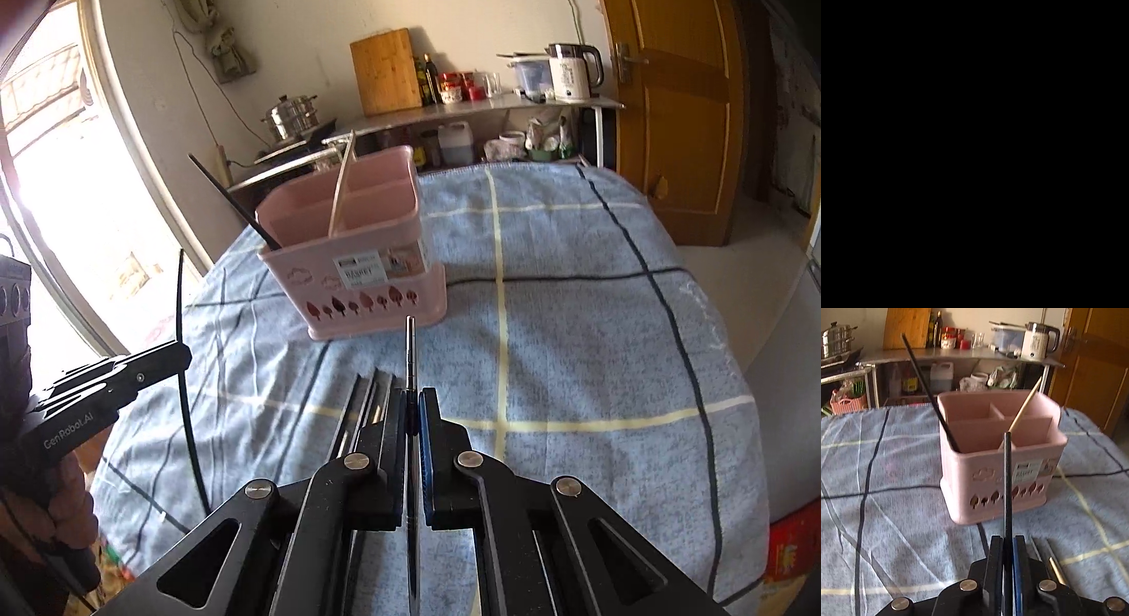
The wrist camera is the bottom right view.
Q: Please verify whether the lens is less than 2000 millimetres from the kettle at (1041, 341).
a. No
b. Yes
A: b
Q: How far back from the lens is the wooden door at (1112, 325)?
a. 2066 millimetres
b. 1108 millimetres
c. 594 millimetres
A: b
Q: distance camera the steel counter at (958, 357)
a. 1114 millimetres
b. 790 millimetres
c. 560 millimetres
A: a
Q: Give me the direct distance from the wooden door at (1112, 325) to the steel counter at (958, 357).
a. 320 millimetres
b. 594 millimetres
c. 1104 millimetres
d. 172 millimetres
A: c
Q: How far is pixel (983, 589) from the kettle at (1041, 341)?
a. 1316 millimetres
b. 305 millimetres
c. 2734 millimetres
d. 633 millimetres
A: a
Q: How far does pixel (884, 408) sit from pixel (988, 327)?
a. 1240 millimetres
b. 594 millimetres
A: a
